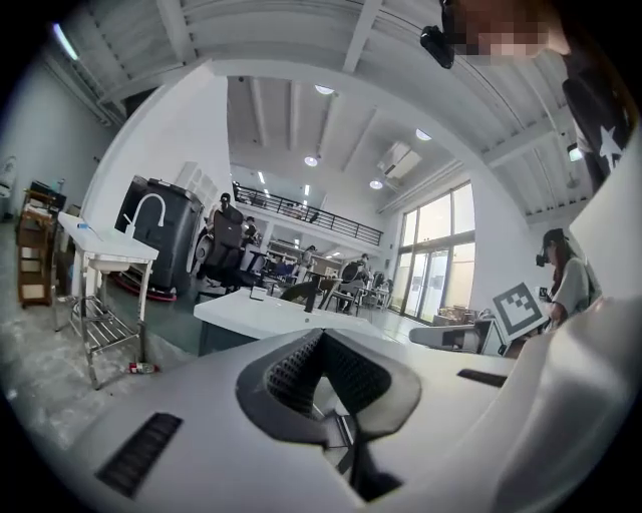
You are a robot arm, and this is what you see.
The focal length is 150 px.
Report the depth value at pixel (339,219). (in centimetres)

701.8

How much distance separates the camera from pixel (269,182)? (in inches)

264.4

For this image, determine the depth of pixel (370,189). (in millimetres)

6949

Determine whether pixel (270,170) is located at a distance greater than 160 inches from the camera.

yes

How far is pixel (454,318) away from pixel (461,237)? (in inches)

90.0

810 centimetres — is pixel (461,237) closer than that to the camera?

yes

